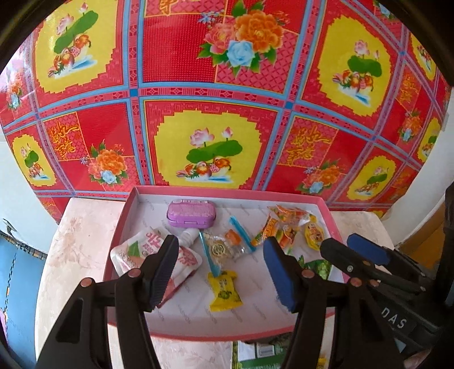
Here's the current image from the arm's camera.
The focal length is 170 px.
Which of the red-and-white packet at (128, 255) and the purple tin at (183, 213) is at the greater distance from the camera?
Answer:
the purple tin
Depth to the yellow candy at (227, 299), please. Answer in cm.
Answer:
approx. 15 cm
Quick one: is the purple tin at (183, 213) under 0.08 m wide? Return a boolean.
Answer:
true
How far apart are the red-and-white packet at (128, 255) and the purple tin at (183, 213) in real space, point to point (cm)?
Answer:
approx. 8 cm
